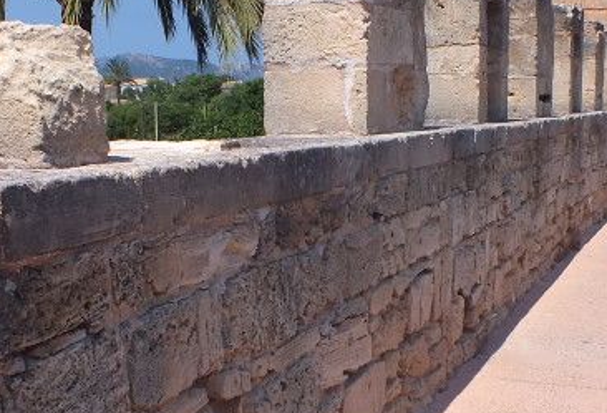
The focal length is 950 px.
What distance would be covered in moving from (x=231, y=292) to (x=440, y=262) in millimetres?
2090

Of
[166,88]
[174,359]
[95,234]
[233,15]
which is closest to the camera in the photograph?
[95,234]

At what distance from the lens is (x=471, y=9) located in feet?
19.8

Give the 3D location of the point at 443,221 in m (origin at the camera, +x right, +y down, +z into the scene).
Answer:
(0.68, 0.07, 4.61)

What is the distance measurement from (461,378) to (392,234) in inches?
54.4

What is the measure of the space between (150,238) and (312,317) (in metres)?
1.08

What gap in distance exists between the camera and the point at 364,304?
12.1 feet

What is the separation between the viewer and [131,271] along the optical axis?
2.26m

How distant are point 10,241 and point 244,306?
1.07 meters

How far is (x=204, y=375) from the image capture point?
2.62m

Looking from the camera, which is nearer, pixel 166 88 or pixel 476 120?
pixel 476 120

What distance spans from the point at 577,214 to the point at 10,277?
7.67 m

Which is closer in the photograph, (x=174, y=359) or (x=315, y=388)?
(x=174, y=359)

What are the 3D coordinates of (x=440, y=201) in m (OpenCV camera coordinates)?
(0.66, -0.02, 4.55)

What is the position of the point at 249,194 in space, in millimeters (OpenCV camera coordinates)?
(-154, -34, 2749)

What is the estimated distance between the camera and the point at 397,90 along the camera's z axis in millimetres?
4761

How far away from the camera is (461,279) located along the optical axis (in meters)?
5.01

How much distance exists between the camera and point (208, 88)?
121 feet

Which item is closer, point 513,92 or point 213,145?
point 213,145

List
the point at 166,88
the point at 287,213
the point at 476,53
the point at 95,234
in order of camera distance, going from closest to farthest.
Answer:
the point at 95,234, the point at 287,213, the point at 476,53, the point at 166,88

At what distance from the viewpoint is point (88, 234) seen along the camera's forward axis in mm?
2059

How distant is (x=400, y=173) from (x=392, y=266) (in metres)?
0.40

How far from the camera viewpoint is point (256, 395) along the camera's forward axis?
2899 mm
